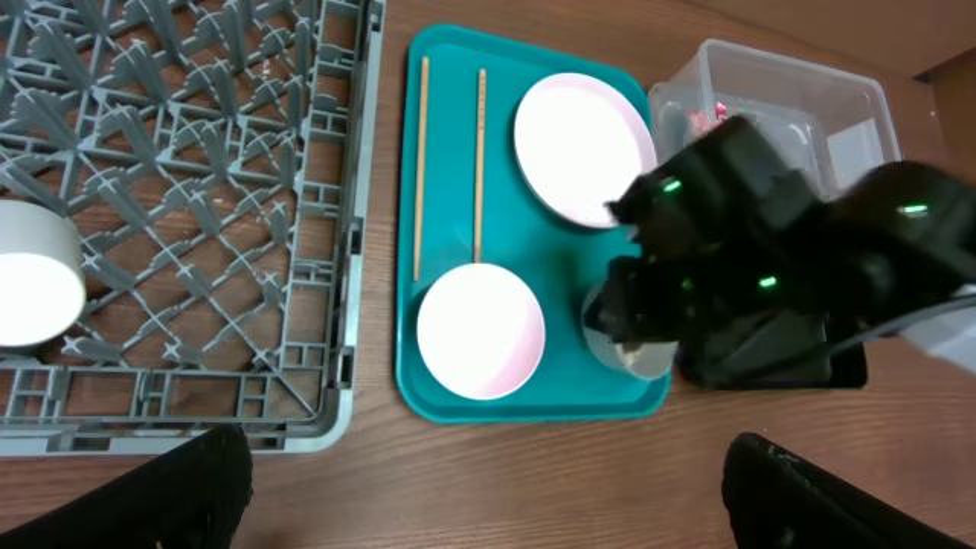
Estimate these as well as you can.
gripper approach offset of the white cup seen at (31, 275): 17.6 cm
